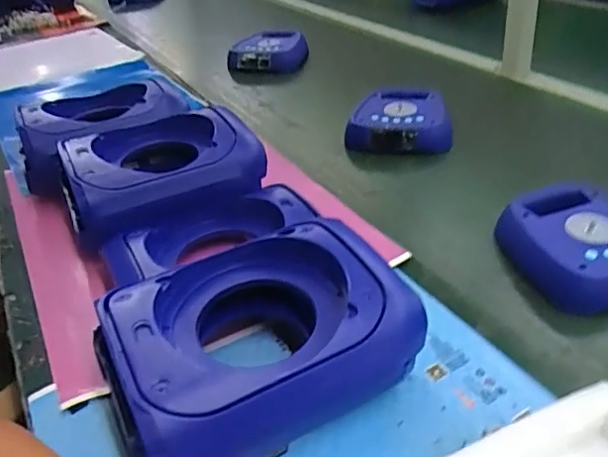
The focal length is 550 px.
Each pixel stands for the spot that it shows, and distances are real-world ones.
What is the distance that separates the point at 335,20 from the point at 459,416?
1410 mm

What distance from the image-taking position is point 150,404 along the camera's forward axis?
35.2 cm

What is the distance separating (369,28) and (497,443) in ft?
4.324

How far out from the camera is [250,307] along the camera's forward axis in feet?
1.674

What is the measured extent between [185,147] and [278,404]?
46.7 centimetres

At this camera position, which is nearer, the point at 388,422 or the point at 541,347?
the point at 388,422

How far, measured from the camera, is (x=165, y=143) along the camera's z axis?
763 millimetres

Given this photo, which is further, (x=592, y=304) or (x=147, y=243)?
(x=147, y=243)

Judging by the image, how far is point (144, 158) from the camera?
2.599ft

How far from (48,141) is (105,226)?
23.4 cm

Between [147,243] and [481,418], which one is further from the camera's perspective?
[147,243]

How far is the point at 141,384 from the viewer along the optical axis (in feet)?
1.179

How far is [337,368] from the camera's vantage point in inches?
15.26

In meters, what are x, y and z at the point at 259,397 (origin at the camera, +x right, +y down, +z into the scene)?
(-0.029, 0.112, 0.365)

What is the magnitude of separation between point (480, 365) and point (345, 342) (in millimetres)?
154

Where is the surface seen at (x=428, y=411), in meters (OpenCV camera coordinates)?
(0.101, 0.149, 0.439)

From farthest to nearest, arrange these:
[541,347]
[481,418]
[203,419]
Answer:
[541,347] → [481,418] → [203,419]

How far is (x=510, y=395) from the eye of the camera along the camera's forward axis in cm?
44.5

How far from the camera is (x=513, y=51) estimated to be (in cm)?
103.8

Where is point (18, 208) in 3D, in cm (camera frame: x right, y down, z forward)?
(-41.7, -2.9, 83.2)

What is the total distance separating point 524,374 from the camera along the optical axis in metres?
0.472

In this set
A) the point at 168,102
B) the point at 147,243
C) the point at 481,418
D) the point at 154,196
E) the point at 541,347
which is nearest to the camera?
the point at 481,418

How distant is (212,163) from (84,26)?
1.509 m
